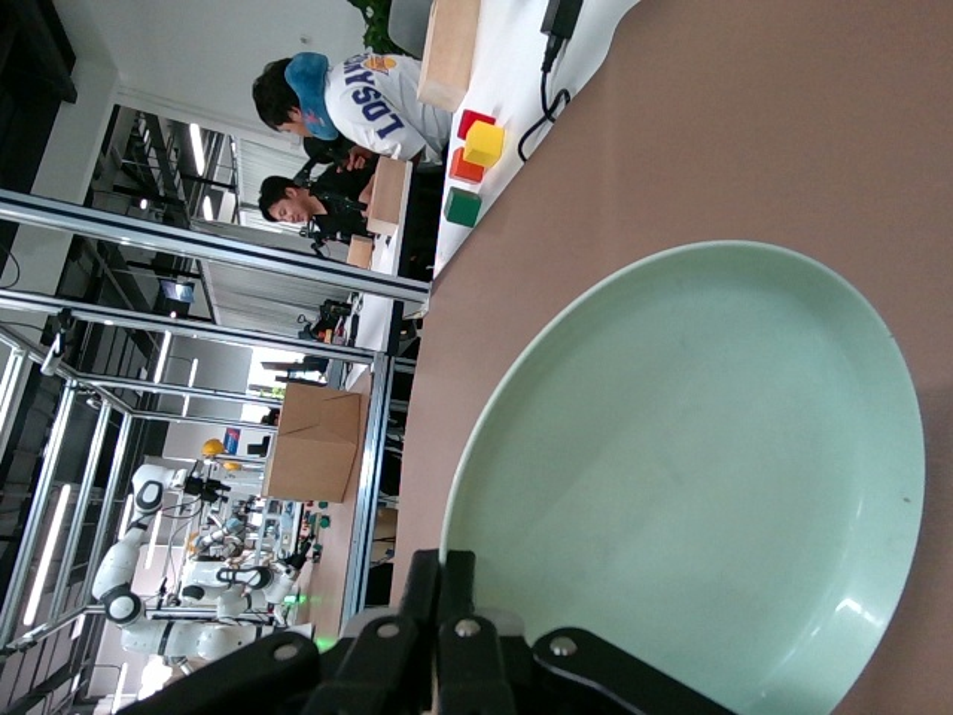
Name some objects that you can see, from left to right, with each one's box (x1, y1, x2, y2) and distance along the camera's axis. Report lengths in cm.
1. cardboard box: [262, 383, 366, 502]; 205.3 cm
2. cardboard box: [418, 0, 481, 112]; 144.0 cm
3. green cube: [444, 186, 481, 228]; 97.3 cm
4. orange cube: [450, 147, 485, 183]; 101.7 cm
5. yellow cube: [463, 121, 505, 168]; 93.3 cm

